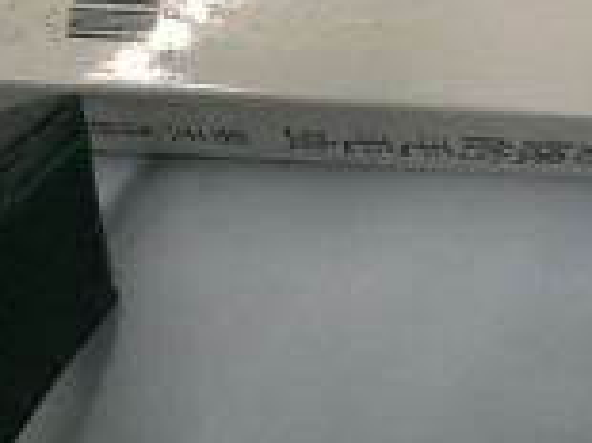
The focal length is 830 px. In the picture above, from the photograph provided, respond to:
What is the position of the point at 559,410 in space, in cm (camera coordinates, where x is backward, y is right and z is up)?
(-9.0, 2.9, -2.1)

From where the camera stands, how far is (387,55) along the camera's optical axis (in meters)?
0.09

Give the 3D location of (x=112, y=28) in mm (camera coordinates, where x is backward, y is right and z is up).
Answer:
(-84, -17, 19)

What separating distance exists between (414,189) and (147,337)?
3.4cm

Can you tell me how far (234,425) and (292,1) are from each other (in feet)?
0.15

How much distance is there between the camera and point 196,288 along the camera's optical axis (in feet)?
0.33

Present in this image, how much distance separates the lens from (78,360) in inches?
3.91

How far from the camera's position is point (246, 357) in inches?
3.80

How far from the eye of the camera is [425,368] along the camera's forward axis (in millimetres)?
93

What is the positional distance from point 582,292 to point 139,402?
0.166 feet

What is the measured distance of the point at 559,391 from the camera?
0.297 ft

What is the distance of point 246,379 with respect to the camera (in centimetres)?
9.6

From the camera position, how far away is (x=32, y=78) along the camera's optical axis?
85mm

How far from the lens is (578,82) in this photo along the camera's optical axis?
0.275 feet

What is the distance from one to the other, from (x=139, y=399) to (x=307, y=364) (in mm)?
18

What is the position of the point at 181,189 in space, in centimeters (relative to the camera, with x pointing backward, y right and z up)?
(-10.3, -1.3, 0.4)
